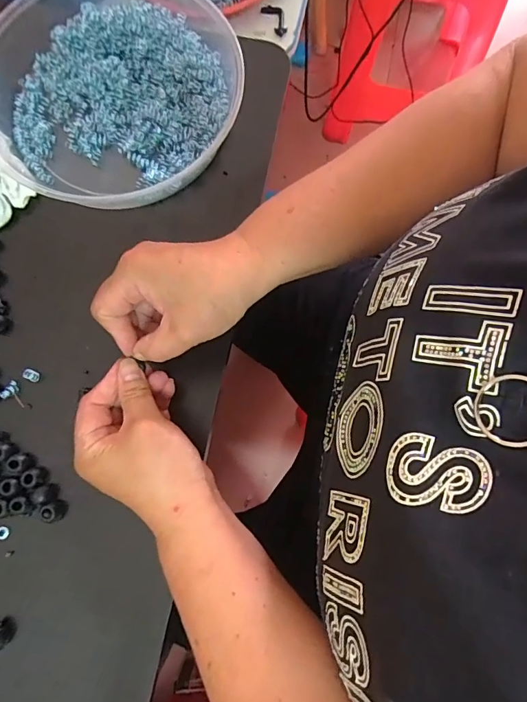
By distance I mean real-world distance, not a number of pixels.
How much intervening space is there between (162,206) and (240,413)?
739 mm

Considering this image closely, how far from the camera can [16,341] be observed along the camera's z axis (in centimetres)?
36.5

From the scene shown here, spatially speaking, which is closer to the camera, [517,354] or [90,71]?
[517,354]

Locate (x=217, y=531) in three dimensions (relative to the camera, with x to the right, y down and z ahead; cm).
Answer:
(-2.8, 11.3, 26.7)

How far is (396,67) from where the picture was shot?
4.444 feet

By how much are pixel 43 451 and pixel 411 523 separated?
295 mm

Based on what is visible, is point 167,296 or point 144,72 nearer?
point 167,296

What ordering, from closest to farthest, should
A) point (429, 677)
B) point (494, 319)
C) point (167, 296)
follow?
point (429, 677) < point (494, 319) < point (167, 296)

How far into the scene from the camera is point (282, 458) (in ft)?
3.584

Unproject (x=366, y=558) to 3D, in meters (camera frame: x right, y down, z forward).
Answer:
(0.046, 0.092, 0.190)

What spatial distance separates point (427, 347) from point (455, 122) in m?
0.170

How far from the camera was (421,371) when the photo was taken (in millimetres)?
196

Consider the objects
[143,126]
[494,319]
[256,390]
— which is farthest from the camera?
[256,390]

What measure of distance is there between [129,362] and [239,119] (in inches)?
9.62

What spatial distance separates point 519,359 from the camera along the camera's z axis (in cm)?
16.9

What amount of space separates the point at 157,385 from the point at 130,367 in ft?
0.083

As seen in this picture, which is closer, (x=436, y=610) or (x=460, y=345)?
(x=436, y=610)

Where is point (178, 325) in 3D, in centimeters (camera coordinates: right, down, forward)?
(-5.3, -1.6, 27.3)

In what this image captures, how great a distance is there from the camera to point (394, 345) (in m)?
0.210

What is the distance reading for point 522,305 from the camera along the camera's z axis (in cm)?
17.2

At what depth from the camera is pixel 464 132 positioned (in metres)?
0.273

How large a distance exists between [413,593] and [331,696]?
11.1 centimetres

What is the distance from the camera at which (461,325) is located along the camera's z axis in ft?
0.610
